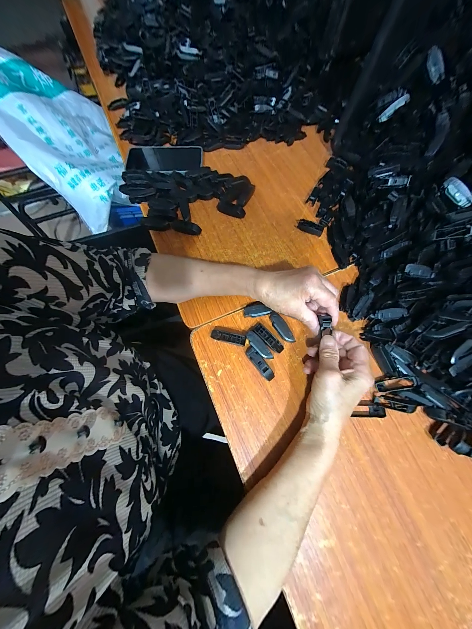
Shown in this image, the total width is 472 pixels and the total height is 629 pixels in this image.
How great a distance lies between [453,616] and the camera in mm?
239

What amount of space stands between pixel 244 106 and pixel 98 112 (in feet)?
2.196

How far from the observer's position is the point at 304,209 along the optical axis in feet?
1.350

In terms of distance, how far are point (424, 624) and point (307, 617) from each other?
0.139m

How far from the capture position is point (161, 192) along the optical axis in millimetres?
399

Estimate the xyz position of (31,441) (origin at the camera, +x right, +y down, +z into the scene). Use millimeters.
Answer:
(-153, 95, 150)

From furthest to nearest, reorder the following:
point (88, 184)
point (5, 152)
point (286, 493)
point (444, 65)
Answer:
point (5, 152) > point (88, 184) > point (444, 65) > point (286, 493)

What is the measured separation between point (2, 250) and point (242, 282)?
0.248 meters

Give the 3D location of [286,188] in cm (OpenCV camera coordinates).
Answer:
(11.1, -27.5, 43.6)

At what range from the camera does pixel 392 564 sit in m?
0.254

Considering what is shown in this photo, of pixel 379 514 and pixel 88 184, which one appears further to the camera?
pixel 88 184

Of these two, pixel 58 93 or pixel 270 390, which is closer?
pixel 270 390

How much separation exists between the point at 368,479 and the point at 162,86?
85.6cm

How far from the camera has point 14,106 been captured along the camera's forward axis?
0.636 meters

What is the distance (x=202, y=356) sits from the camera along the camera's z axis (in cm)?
31.9

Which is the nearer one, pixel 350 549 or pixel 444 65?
pixel 350 549

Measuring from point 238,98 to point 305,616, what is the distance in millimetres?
885

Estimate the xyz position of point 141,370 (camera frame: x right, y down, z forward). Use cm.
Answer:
(-14.1, 8.4, 29.8)

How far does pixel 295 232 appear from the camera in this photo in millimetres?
395

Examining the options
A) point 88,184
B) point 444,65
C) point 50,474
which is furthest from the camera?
point 88,184

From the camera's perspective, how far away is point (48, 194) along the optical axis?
2.505ft

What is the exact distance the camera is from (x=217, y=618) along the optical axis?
0.184 metres

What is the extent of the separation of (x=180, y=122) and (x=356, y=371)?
60.9 centimetres
